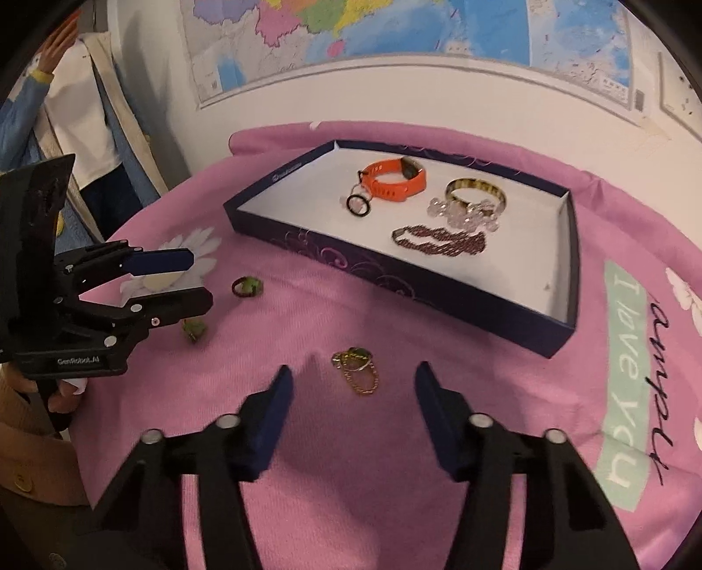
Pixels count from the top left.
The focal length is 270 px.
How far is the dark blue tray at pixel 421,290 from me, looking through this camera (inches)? 6.0
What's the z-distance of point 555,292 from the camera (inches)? 5.9
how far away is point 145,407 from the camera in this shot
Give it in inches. 5.2
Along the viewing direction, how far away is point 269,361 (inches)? 5.9
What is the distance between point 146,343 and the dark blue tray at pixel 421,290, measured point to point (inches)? 8.3
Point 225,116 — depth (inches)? 19.6
